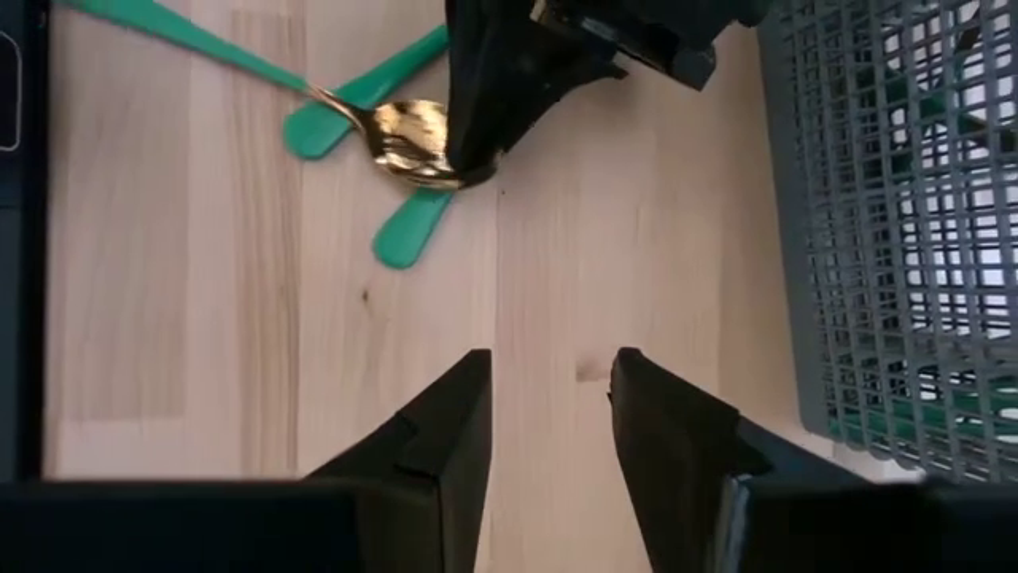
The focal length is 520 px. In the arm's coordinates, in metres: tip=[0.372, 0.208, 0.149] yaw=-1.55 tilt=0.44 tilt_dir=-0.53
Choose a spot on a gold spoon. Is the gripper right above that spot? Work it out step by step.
Gold spoon: at (406, 136)
Going straight down, the gripper lands at: (452, 324)
Error right in the image ≈ -0.024 m
Error up in the image ≈ 0.091 m
Image right, in the arm's axes = (cos(yaw), sin(yaw)) = (cos(-1.55), sin(-1.55)) = (0.021, -1.000)
Image up, in the arm's axes = (-sin(yaw), cos(yaw)) = (1.000, 0.021)
Move = error right · image right + error up · image up = -0.024 · (0.021, -1.000) + 0.091 · (1.000, 0.021) = (0.090, 0.026) m
Target = tip + move = (0.372, 0.208) + (0.090, 0.026) = (0.462, 0.234) m
Length of the move = √(0.090² + 0.026²) = 0.094 m
Lined up (within 0.02 m)? 0.094 ≥ 0.02, so no
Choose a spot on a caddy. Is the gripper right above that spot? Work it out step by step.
Caddy: at (891, 223)
Going straight down, the gripper lands at: (452, 324)
Error right in the image ≈ 0.214 m
Error up in the image ≈ 0.052 m
Image right, in the arm's axes = (cos(yaw), sin(yaw)) = (cos(-1.55), sin(-1.55)) = (0.021, -1.000)
Image up, in the arm's axes = (-sin(yaw), cos(yaw)) = (1.000, 0.021)
Move = error right · image right + error up · image up = 0.214 · (0.021, -1.000) + 0.052 · (1.000, 0.021) = (0.056, -0.213) m
Target = tip + move = (0.372, 0.208) + (0.056, -0.213) = (0.428, -0.005) m
Length of the move = √(0.056² + (-0.213)²) = 0.220 m
Lined up (within 0.02 m)? 0.220 ≥ 0.02, so no
